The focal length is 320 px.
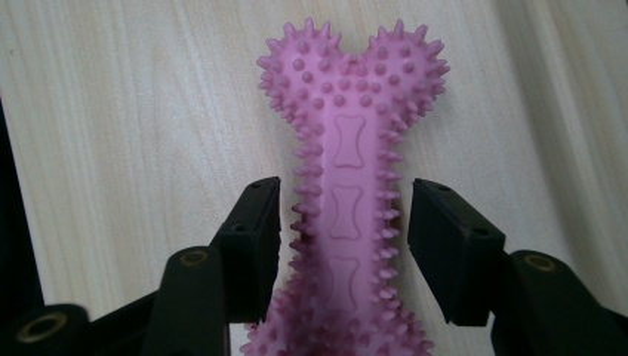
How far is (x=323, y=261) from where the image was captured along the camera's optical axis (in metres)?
0.077

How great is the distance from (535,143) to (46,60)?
194 mm

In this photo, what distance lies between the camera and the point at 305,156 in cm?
8.1

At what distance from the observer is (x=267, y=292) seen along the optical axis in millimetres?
79

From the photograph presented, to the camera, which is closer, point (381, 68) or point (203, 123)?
point (381, 68)

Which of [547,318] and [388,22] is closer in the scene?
[547,318]

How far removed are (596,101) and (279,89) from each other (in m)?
0.115

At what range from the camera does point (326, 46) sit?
0.078 m

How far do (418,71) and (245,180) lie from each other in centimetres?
7.4

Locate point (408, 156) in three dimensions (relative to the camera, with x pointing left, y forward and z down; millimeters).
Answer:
(-35, 120, -8)

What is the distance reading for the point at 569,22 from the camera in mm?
116

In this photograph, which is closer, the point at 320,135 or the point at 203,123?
the point at 320,135

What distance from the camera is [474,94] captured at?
0.119 meters

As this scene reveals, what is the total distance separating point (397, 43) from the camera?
0.258ft

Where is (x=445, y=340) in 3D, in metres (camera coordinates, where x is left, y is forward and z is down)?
(-0.048, 0.117, 0.059)

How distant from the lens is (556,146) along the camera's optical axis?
0.116 meters

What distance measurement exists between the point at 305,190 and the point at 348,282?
0.024m

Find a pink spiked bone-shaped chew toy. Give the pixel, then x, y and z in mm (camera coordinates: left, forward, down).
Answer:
[348,215], at (-8, 77, 9)
